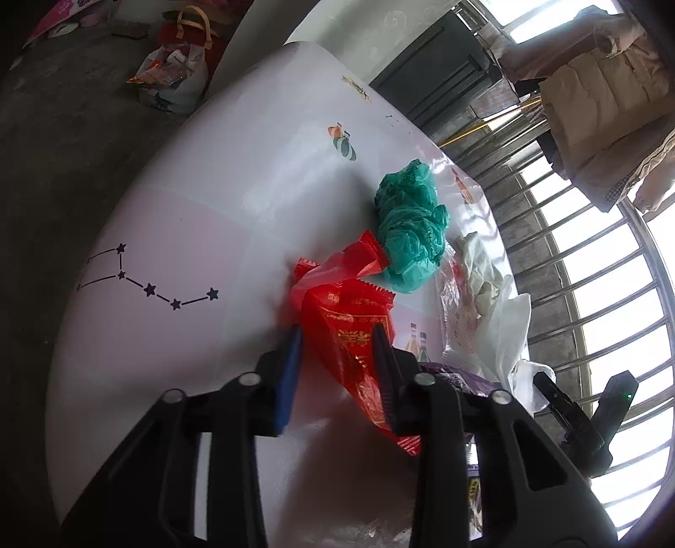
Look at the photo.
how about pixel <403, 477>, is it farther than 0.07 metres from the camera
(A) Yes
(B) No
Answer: A
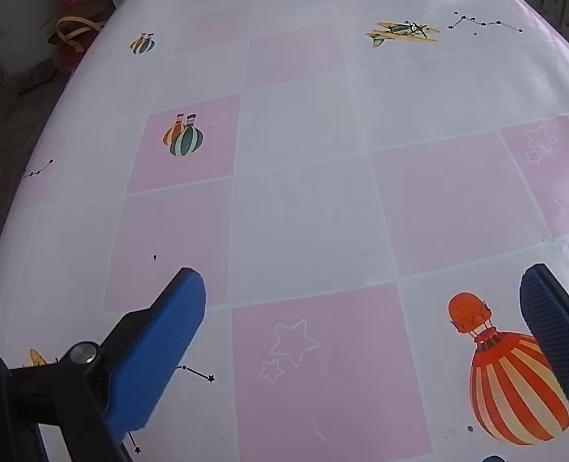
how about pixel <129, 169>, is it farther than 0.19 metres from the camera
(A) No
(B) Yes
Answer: B
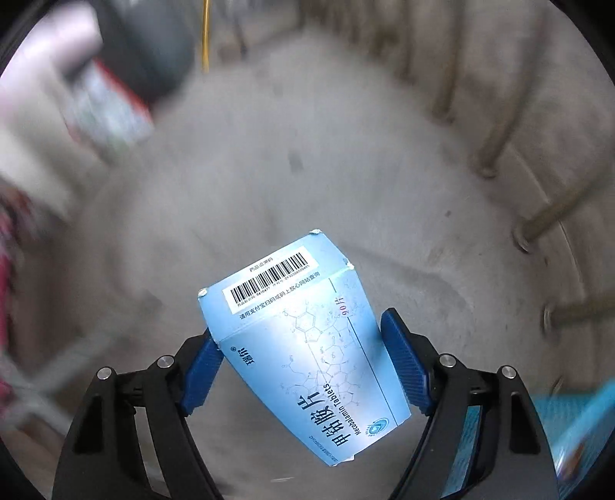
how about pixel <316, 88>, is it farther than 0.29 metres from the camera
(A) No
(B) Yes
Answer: B
